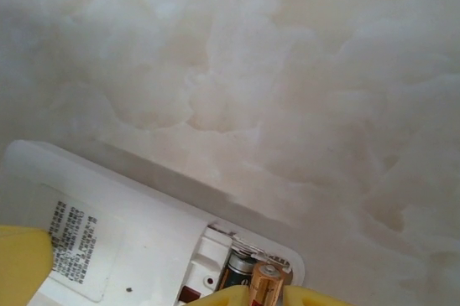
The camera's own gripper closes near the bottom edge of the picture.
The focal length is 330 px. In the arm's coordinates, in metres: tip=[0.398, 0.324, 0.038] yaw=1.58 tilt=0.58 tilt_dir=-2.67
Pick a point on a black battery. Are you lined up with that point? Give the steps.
Black battery: at (269, 282)
Where the gripper would land: (278, 288)
Gap right in the image ~ -0.003 m
Gap up in the image ~ 0.002 m
Image right, in the arm's axes = (cos(yaw), sin(yaw)) = (cos(1.58), sin(1.58)) = (-0.009, 1.000)
Image up, in the arm's axes = (-sin(yaw), cos(yaw)) = (-1.000, -0.009)
Move = gap right * image right + gap up * image up = -0.003 * (-0.009, 1.000) + 0.002 * (-1.000, -0.009) = (-0.002, -0.003) m
Target = tip + move = (0.398, 0.324) + (-0.002, -0.003) = (0.396, 0.321) m
Length of the move = sqrt((-0.002)**2 + (-0.003)**2) = 0.004 m
Lined up (within 0.02 m)? 0.004 < 0.02, so yes
